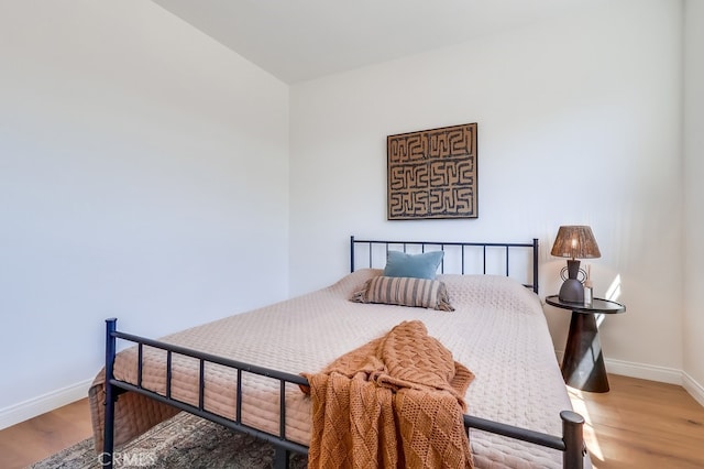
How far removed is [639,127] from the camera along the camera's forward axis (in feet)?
7.68

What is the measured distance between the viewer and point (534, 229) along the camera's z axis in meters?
2.65

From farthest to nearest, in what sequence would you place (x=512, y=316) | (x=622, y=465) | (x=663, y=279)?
(x=663, y=279)
(x=512, y=316)
(x=622, y=465)

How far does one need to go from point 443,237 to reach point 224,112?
220 centimetres

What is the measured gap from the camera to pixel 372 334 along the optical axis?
1610 millimetres

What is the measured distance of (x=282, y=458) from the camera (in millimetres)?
1042

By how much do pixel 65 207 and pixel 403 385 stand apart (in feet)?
7.22

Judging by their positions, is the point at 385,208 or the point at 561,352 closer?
the point at 561,352

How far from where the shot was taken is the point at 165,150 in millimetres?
2547

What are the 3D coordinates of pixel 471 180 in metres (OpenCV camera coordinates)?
(0.98, -0.45, 2.81)

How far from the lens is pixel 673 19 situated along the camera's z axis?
227cm

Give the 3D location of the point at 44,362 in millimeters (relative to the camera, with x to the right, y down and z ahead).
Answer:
(-1750, 730, 1957)

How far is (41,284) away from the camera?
6.32 feet

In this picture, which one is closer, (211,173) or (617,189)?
(617,189)

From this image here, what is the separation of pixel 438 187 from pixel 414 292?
1.09 metres

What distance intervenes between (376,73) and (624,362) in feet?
10.1

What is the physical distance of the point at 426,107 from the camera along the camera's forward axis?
304 centimetres

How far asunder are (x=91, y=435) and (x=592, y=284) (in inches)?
123

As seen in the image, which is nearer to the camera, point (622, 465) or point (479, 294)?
point (622, 465)

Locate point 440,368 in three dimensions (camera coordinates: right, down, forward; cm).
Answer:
(27, 41, 106)

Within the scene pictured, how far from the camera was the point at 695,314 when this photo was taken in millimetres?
2105

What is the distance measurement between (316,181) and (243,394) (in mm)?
2688

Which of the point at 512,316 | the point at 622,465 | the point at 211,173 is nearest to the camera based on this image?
the point at 622,465
